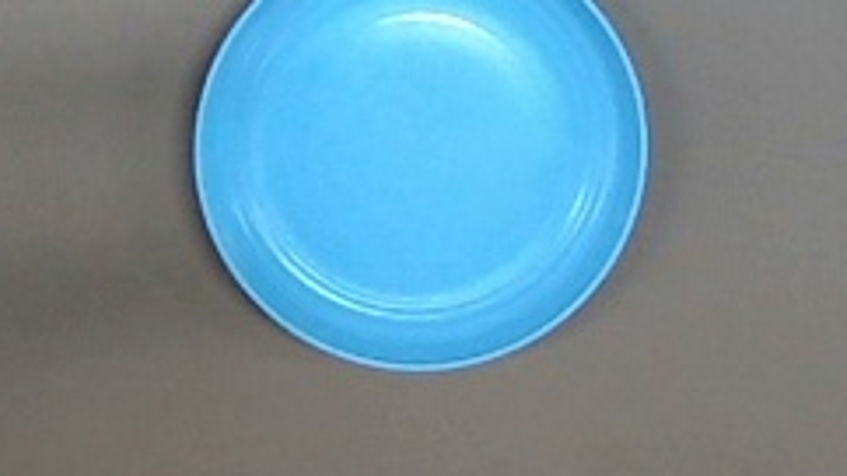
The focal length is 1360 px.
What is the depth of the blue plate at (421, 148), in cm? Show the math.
Real span: about 19.7 cm
Opposite edges: (197, 148), (645, 148)
Apparent span = 645 - 197 = 448 px
Depth = focal length * real span / apparent span = 1360 * 19.7 / 448 = 59.8 cm
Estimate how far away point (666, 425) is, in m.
0.639
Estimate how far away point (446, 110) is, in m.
0.609
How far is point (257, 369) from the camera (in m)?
0.631
